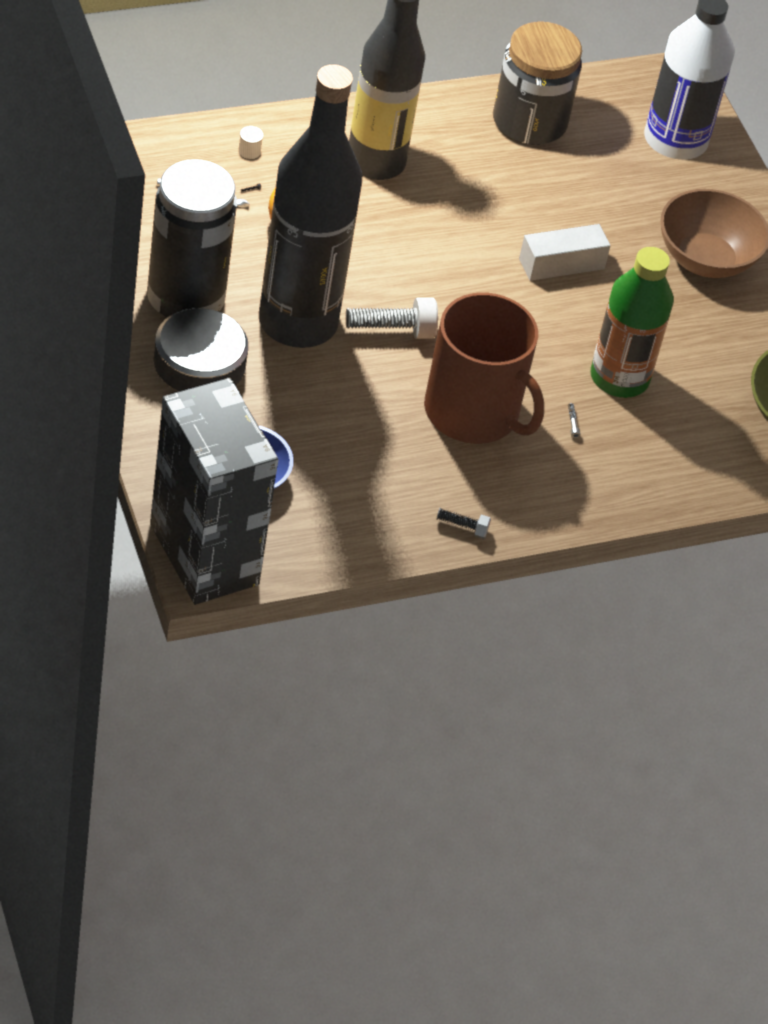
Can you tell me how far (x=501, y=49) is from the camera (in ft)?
13.44

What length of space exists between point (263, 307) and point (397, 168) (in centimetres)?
25.3

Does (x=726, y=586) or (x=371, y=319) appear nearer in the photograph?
(x=371, y=319)

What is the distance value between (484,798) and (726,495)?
770 millimetres

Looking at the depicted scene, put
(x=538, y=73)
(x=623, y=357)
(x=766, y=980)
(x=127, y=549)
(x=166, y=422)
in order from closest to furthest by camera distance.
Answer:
(x=166, y=422) < (x=623, y=357) < (x=538, y=73) < (x=766, y=980) < (x=127, y=549)

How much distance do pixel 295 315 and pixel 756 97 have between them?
166.0cm

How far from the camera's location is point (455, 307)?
2568 millimetres

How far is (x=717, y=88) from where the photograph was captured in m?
2.82

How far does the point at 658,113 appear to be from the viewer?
285.5 centimetres

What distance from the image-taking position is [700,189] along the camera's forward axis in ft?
9.18

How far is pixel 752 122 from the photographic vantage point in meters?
4.06

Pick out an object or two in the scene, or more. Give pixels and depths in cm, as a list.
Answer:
- bottle (691, 83): 280.4 cm

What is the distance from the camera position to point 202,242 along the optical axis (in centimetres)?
256.5

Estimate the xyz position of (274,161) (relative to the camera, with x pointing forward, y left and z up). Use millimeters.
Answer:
(2804, 108, 345)

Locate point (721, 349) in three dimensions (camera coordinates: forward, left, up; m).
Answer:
(2.717, -0.322, 0.155)

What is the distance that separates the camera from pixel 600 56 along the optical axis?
411.4 cm

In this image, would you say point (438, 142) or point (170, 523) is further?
point (438, 142)

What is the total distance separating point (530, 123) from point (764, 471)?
459 mm
